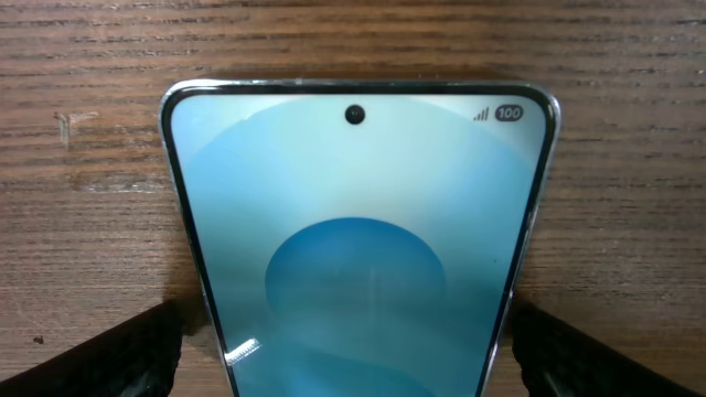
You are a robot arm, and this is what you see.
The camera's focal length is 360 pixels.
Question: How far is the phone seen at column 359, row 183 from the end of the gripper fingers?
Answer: 46 mm

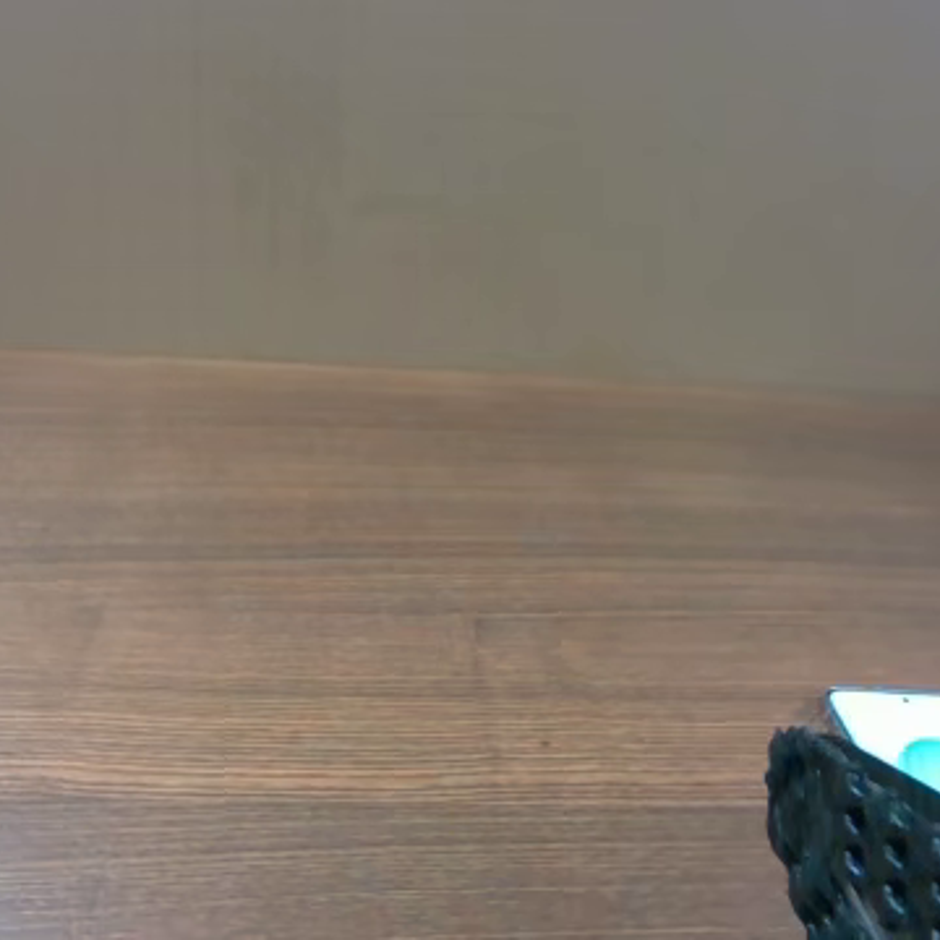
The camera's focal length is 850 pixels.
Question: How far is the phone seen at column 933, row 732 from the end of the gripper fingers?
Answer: 332 mm

